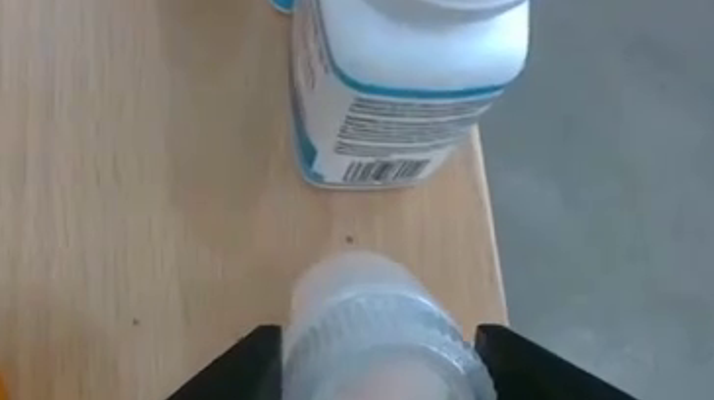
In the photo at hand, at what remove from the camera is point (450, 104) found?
12.2cm

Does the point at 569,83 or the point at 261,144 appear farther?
the point at 569,83

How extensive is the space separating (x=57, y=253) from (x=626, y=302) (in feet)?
3.969

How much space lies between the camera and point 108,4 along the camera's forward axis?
0.179m

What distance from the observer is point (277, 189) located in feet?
0.552

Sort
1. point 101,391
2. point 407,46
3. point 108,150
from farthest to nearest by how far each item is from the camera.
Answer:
point 108,150 > point 101,391 > point 407,46

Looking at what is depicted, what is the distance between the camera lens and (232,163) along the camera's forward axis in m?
0.168

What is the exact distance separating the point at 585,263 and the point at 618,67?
0.439 meters

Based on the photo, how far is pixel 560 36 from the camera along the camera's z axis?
136.7 centimetres

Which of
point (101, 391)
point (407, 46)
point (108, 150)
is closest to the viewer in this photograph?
point (407, 46)

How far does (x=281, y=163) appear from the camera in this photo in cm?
17.1

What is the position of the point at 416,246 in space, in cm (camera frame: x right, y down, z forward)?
(1.6, 1.2, 16.9)

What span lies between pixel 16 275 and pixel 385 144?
9.4 cm

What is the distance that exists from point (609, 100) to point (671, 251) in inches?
12.89

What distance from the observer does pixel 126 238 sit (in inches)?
6.19

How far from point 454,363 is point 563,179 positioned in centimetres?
123.1

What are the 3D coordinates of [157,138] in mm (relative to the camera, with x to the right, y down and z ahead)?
(-52, -16, 167)

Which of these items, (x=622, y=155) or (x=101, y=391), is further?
(x=622, y=155)

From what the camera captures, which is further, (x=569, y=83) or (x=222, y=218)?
(x=569, y=83)

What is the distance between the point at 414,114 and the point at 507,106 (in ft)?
3.953

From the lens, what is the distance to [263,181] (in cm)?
16.8

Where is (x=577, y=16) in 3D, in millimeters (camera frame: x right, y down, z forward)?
(461, -382, 1391)

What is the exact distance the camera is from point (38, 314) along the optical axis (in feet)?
0.484
